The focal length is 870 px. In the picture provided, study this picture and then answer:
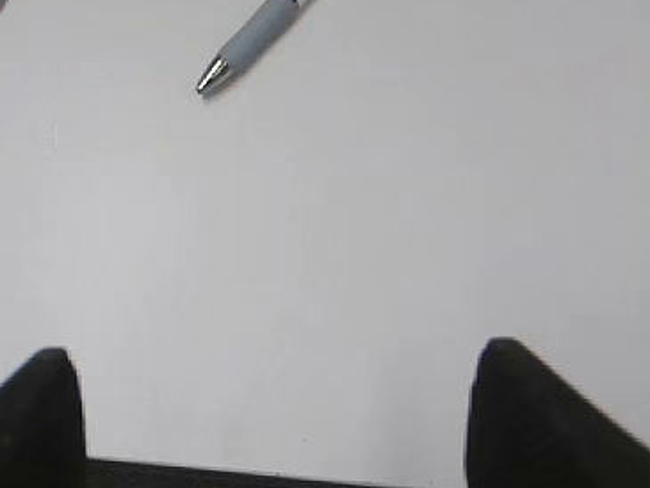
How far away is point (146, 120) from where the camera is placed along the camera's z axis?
1.104 feet

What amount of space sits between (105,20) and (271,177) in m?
0.096

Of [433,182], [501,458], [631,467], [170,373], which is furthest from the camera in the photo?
[433,182]

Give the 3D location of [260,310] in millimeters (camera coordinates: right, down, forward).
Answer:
(-23, 24, 314)

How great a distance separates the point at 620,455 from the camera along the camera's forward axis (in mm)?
90

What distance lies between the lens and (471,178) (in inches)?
13.07

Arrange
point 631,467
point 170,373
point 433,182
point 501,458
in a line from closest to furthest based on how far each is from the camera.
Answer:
1. point 631,467
2. point 501,458
3. point 170,373
4. point 433,182

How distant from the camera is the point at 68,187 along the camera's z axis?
1.074 ft

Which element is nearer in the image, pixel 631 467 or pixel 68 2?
pixel 631 467

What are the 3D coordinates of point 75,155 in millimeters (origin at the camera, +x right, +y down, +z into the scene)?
(-96, -34, 331)

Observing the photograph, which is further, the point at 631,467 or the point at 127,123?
the point at 127,123

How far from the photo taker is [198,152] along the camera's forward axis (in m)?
0.333

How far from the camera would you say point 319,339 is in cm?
31.2

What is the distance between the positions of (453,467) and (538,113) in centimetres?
13.8

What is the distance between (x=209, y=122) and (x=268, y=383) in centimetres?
10.4

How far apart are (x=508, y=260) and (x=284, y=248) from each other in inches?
3.23

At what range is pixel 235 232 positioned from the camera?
0.323m

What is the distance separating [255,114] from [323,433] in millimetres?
124

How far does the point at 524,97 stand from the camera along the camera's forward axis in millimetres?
343

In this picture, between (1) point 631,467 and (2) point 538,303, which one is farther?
(2) point 538,303

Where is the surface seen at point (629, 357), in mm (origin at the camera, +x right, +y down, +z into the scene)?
(106, 39, 312)

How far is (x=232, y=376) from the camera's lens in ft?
1.008

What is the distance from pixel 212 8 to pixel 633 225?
0.184 m
